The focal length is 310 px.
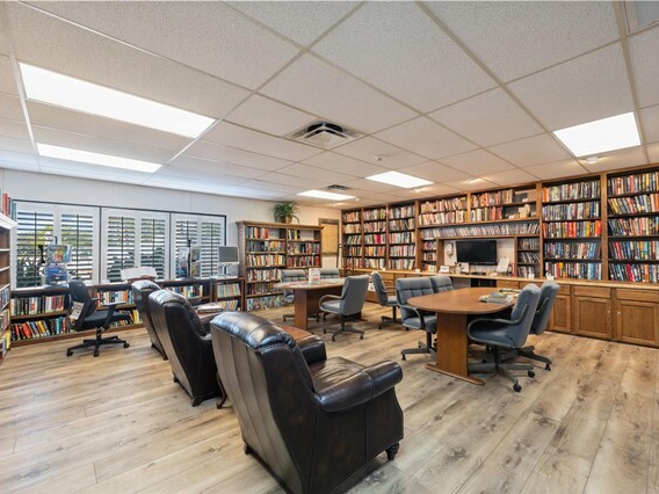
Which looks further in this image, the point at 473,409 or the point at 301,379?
the point at 473,409

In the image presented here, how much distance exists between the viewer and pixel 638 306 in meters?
4.06

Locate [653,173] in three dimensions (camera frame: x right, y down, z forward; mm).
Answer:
(4549, -1031, 4248)

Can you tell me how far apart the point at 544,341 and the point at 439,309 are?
2.48m

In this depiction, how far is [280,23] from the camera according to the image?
5.31ft

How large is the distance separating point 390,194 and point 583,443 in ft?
16.3

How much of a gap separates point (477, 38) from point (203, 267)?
6.12 m

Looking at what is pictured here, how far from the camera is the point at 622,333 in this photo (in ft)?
13.7

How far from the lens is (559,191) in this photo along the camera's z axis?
5.07m

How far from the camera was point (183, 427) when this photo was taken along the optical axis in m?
2.37

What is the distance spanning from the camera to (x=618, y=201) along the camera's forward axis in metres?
4.53

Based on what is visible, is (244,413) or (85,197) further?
(85,197)

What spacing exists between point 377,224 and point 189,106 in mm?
5927

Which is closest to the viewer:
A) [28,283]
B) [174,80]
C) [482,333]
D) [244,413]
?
[244,413]

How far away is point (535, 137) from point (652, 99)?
2.94 ft

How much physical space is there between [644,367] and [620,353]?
1.64 ft

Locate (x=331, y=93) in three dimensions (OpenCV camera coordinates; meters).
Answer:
(0.02, -1.14, 2.32)

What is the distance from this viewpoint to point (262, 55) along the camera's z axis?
1872 mm

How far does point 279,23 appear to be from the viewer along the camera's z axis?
5.31 feet

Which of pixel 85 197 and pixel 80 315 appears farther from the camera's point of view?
pixel 85 197

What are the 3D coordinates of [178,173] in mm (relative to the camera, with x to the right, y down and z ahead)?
(-2247, -1095, 4708)

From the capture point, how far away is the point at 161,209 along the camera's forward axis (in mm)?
5896

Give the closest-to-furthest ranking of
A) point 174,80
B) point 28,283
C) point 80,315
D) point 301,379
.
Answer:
point 301,379 < point 174,80 < point 80,315 < point 28,283
